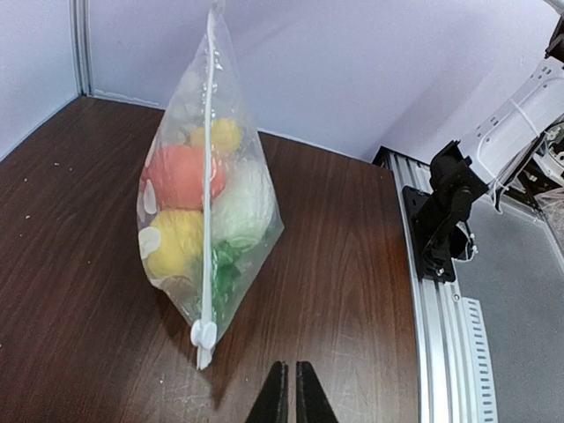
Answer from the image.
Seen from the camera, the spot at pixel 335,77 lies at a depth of 0.510m.
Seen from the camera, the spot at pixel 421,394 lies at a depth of 0.279m.
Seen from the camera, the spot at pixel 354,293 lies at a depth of 0.356m.
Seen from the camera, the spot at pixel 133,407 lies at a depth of 0.209m.
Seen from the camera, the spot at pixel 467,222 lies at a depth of 0.518m.
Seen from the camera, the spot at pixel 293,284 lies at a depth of 0.344m.
